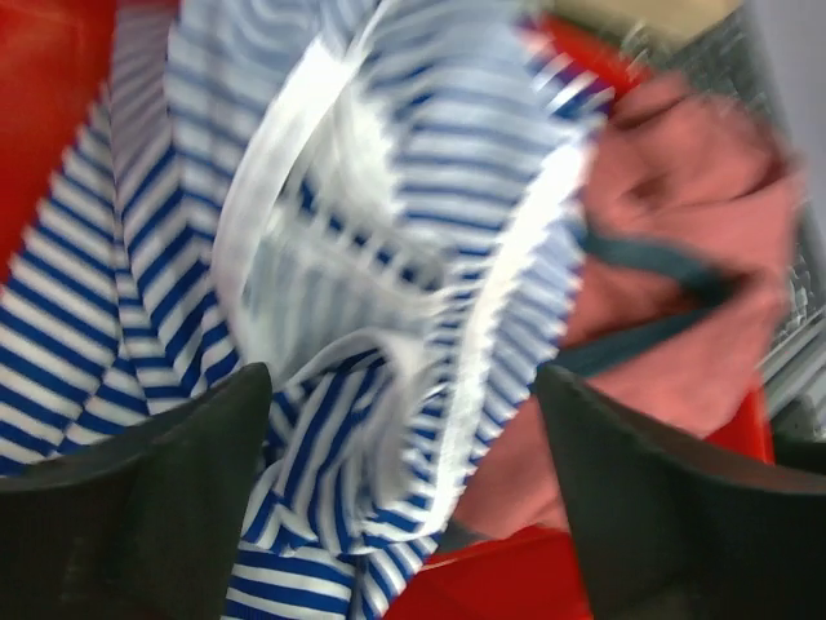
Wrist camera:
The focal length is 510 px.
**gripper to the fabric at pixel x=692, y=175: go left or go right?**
right

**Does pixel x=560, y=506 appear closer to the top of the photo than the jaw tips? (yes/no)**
no

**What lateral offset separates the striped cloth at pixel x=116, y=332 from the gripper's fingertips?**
96 millimeters left

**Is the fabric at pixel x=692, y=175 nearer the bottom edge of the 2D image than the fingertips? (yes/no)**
no

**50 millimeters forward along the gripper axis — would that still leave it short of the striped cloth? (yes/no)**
no

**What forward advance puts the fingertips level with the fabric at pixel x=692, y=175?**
126 millimeters

